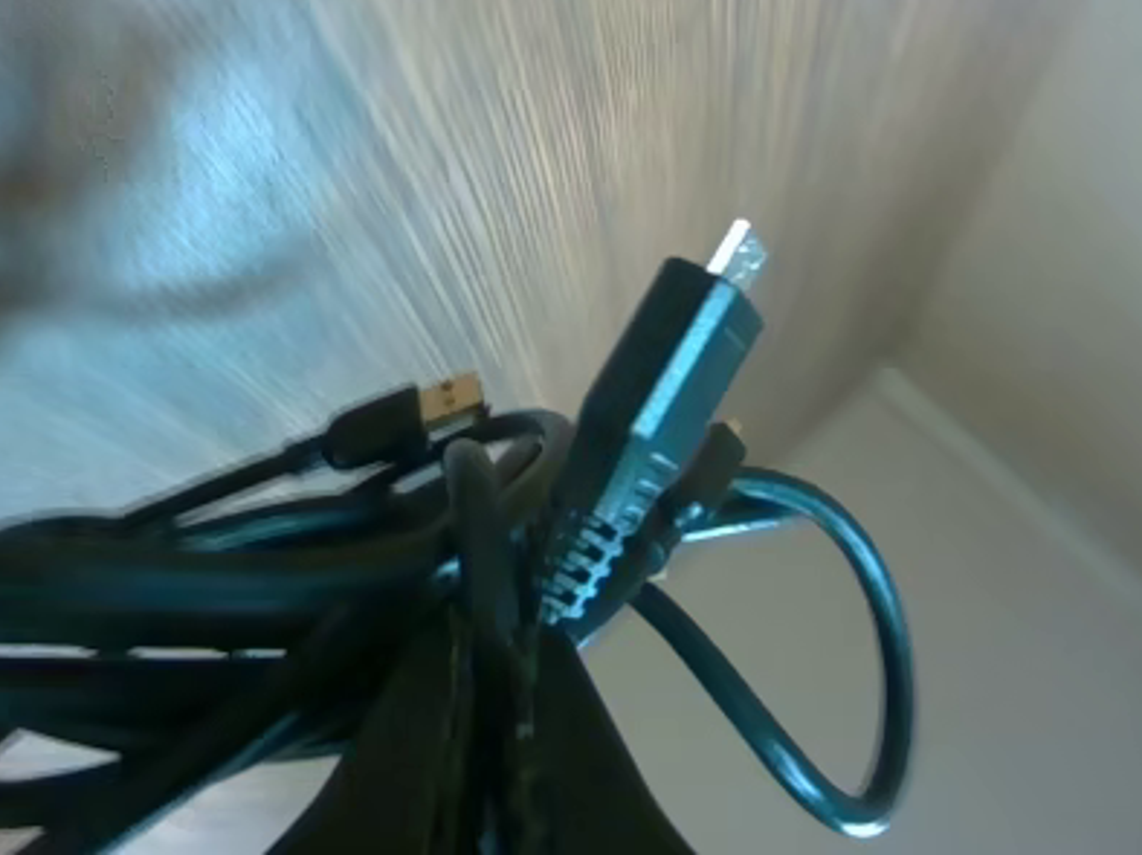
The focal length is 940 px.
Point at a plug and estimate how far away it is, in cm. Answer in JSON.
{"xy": [659, 389], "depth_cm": 9.6}
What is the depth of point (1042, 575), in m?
0.903
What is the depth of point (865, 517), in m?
0.944
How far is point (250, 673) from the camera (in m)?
0.099
